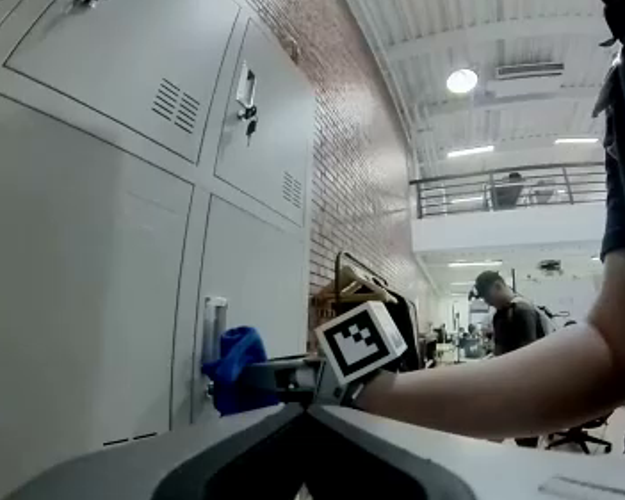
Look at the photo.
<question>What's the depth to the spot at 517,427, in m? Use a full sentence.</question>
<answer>The spot at 517,427 is at a depth of 0.213 m.</answer>
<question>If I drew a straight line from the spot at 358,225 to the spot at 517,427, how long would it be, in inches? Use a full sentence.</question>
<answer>A string stretched from the spot at 358,225 to the spot at 517,427 would measure 95.1 in.</answer>
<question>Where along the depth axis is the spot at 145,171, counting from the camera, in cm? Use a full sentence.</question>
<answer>The estimated depth of the spot at 145,171 from the camera is 28.1 cm.</answer>
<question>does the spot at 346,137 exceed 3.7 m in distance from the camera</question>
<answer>no</answer>
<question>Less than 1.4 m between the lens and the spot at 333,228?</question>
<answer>no</answer>
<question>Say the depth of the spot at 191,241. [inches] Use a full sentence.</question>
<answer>Measured from the camera, the spot at 191,241 is 13.1 in away.</answer>
